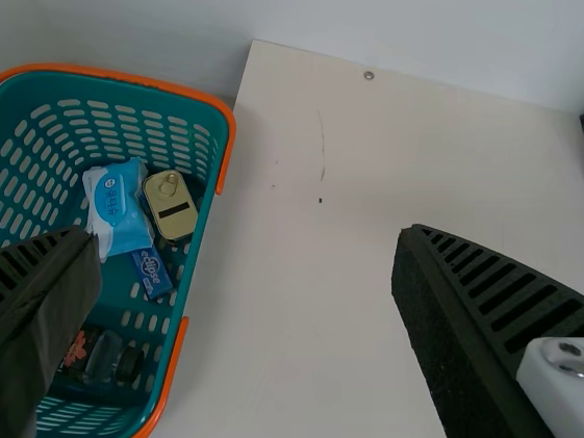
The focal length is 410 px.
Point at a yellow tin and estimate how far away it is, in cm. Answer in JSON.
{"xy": [170, 204], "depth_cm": 56.0}
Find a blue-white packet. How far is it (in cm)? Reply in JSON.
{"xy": [119, 207], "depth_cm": 53.9}
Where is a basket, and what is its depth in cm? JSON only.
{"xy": [214, 113], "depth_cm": 46.7}
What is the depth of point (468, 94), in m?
0.580
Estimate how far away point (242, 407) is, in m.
0.390
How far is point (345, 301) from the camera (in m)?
0.442
